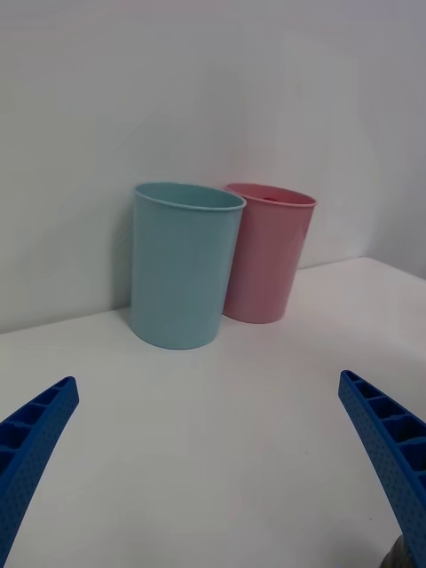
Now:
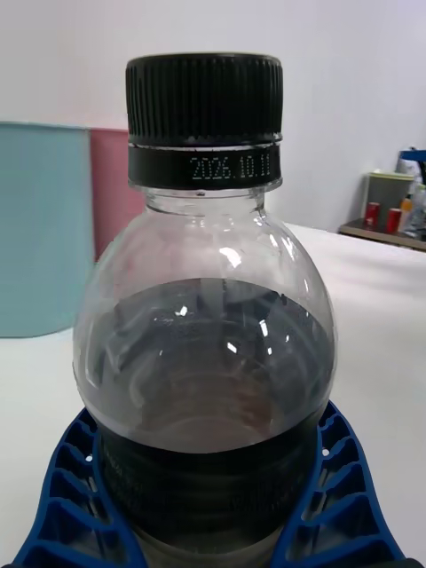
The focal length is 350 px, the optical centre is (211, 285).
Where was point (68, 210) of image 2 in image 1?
[220, 264]
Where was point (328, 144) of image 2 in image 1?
out of view
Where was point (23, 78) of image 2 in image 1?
[195, 149]
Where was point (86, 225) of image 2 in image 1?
[227, 273]
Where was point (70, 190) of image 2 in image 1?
[225, 250]
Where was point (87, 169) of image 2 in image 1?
[237, 233]
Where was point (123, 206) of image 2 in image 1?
[254, 256]
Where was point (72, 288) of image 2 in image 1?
[209, 318]
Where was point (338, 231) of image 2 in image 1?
out of view
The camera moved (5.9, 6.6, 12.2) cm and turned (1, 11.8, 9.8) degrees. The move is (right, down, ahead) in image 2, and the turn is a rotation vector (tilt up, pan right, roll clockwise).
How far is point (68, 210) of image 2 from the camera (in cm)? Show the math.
Match in image 1: (220, 264)
Lens distortion: small
Without the rotation = (220, 264) rotated by (-1, -11.8, -9.8) degrees = (144, 275)
Parallax in x = 144 − 68 = 76 px
Pixels from centre = 144 − 211 = -67 px
Depth = (focal length × move right − pixels from centre × move ahead) ÷ parallax = (350 × 5.9 − (-67) × 12.2) ÷ 76 = (2065 − (-817.4)) ÷ 76 = 2882.4 ÷ 76 = 37.9 cm
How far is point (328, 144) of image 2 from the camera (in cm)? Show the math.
Match in image 1: out of view, so can't triangulate
Depth by eye ≈ 123.5 cm
